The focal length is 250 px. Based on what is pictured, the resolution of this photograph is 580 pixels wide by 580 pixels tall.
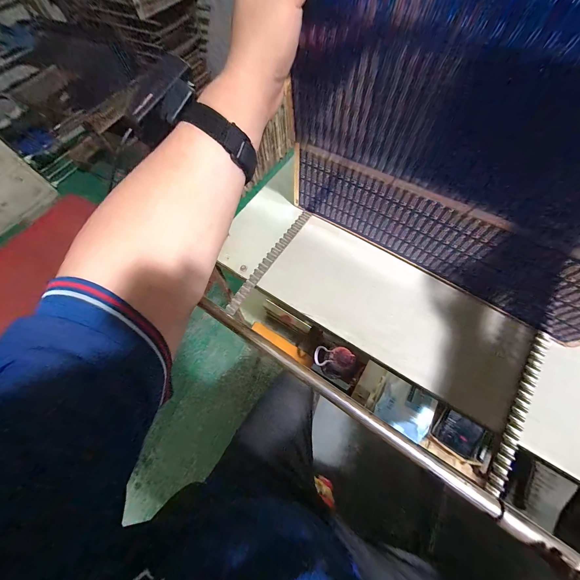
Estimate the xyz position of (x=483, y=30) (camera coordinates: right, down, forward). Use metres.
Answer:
(0.238, -0.319, 0.305)

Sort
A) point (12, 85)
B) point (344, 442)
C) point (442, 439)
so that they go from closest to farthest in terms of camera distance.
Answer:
1. point (442, 439)
2. point (344, 442)
3. point (12, 85)

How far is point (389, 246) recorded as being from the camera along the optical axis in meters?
0.451

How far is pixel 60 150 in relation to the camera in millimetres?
1774

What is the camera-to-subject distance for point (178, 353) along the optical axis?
1204 millimetres

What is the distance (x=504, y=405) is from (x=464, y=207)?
289 mm

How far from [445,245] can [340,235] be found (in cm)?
18.1

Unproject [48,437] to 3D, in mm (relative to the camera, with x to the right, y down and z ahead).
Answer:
(-148, 90, 152)

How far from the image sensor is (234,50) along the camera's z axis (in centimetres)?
20.8

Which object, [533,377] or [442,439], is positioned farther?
[442,439]

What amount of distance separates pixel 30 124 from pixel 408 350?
236.1 centimetres

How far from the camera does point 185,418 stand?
3.567 feet

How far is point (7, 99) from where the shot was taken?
53.19 inches

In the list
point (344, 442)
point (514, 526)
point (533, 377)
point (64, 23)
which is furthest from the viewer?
point (64, 23)

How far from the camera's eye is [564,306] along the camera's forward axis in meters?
0.346

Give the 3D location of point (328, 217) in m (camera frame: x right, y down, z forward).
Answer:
(0.075, -0.142, 0.486)

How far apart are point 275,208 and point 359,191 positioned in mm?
200

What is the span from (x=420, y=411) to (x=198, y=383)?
94.8 centimetres

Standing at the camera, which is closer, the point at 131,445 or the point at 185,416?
the point at 131,445

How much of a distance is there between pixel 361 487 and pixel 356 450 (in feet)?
0.397

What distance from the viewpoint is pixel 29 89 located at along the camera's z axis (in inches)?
54.39

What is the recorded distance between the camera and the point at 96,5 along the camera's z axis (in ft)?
4.571

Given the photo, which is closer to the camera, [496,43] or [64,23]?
[496,43]
